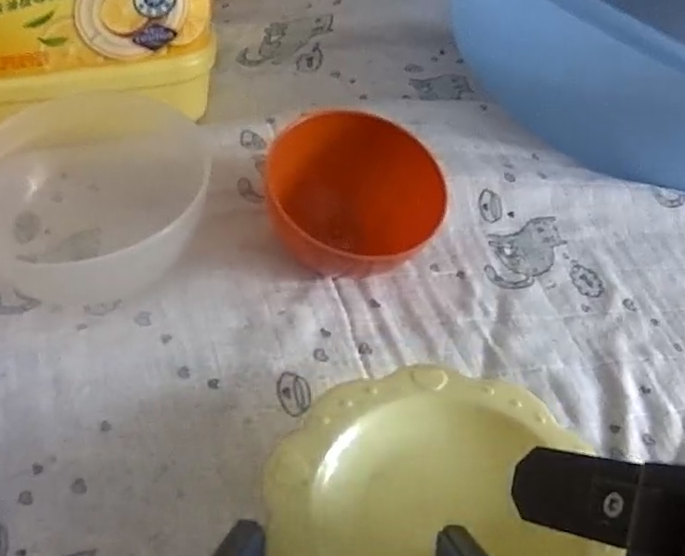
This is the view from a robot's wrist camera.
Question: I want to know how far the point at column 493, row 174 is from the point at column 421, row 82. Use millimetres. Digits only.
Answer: 93

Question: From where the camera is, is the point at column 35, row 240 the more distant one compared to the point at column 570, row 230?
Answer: No.

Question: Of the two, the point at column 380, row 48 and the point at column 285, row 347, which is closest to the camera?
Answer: point at column 285, row 347

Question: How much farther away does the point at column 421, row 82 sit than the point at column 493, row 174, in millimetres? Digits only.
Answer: 66

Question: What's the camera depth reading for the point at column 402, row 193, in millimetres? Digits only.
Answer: 257

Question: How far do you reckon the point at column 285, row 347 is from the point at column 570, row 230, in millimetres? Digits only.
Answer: 143

